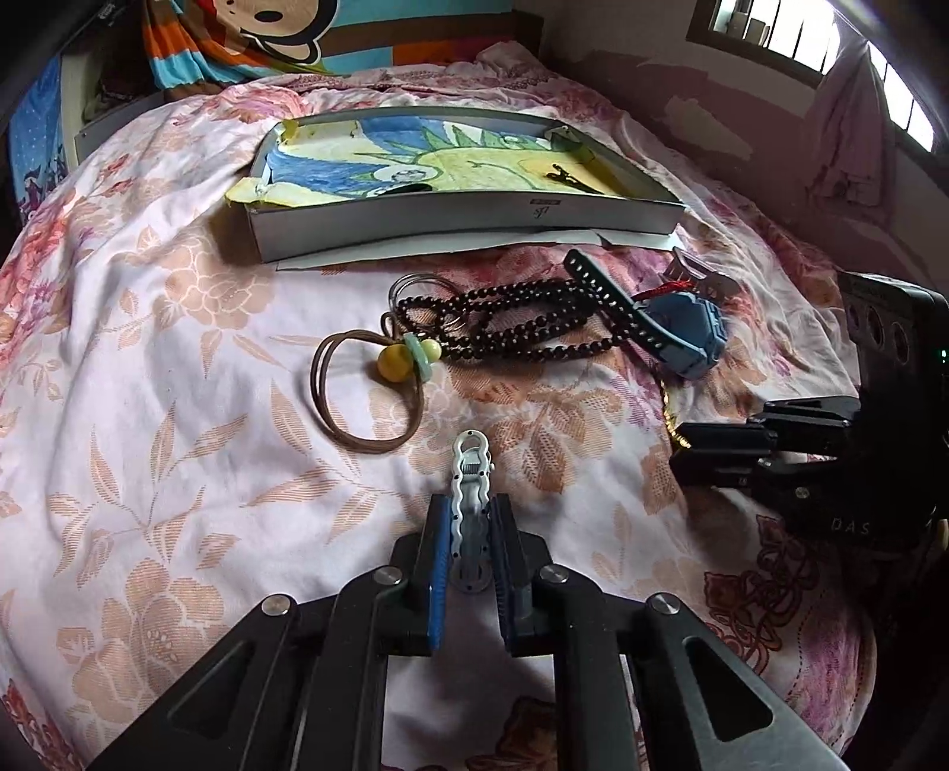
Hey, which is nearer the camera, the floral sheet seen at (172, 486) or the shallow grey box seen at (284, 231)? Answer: floral sheet
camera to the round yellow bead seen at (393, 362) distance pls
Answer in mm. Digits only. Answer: 165
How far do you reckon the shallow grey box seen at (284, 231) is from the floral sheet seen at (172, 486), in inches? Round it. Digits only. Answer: 6
